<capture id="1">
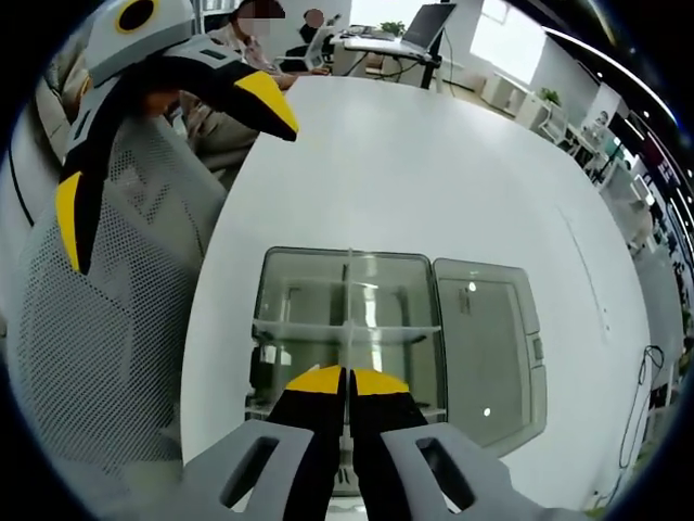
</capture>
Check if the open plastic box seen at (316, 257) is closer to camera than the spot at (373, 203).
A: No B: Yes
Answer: B
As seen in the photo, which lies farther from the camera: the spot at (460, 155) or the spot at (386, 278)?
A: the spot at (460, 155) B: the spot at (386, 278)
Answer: A
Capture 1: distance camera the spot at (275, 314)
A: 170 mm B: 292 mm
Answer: A
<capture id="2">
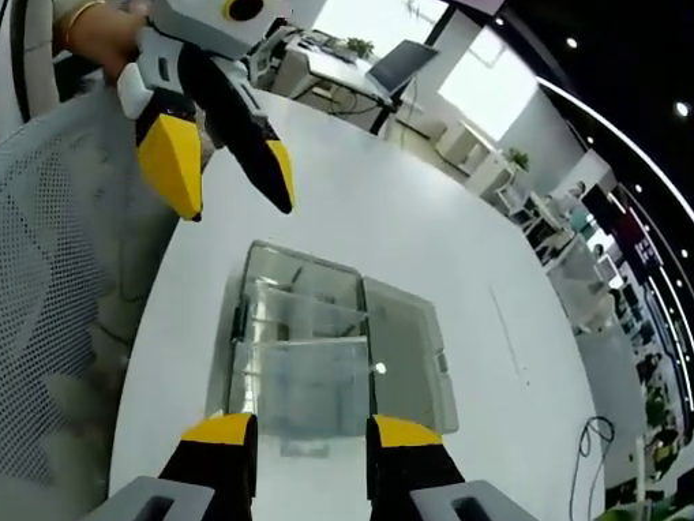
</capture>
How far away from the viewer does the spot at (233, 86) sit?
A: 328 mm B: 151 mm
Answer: B
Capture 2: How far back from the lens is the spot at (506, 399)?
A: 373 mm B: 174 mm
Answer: A
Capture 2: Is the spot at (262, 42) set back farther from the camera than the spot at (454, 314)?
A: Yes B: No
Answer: A
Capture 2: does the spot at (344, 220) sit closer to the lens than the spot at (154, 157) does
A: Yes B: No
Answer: B
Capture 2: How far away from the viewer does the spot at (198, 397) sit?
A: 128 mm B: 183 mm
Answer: B
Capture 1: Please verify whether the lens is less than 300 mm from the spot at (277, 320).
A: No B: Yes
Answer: B
